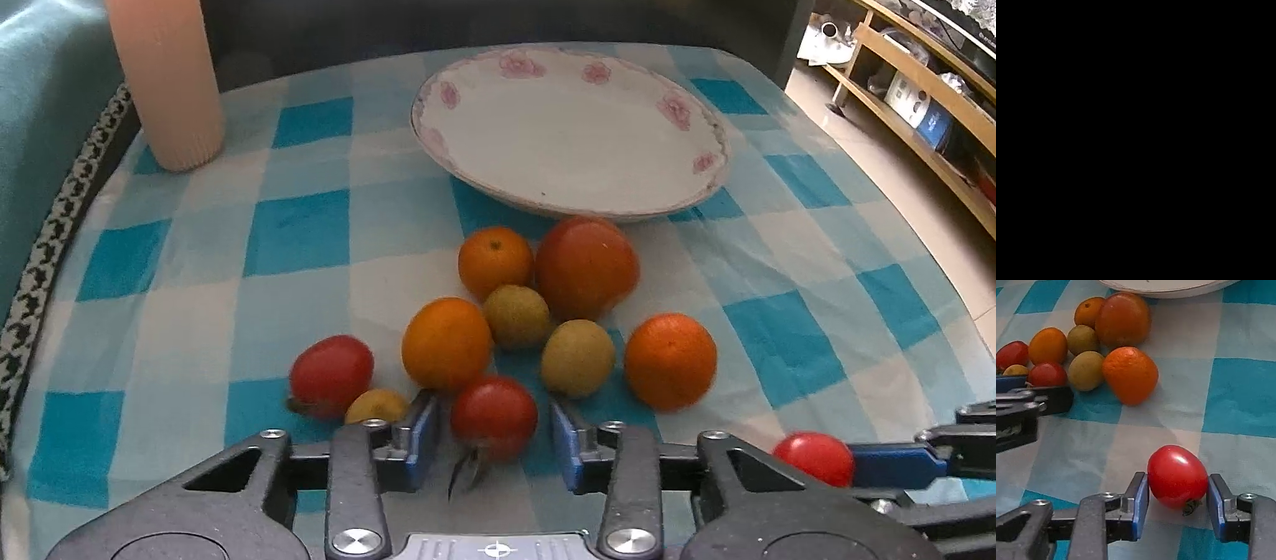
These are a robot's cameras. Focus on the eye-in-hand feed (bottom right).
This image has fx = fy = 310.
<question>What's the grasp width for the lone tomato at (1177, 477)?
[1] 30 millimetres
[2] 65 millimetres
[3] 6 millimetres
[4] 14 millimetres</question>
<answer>[1] 30 millimetres</answer>
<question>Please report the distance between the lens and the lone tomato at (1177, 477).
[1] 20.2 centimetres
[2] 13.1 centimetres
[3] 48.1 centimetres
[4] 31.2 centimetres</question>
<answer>[2] 13.1 centimetres</answer>
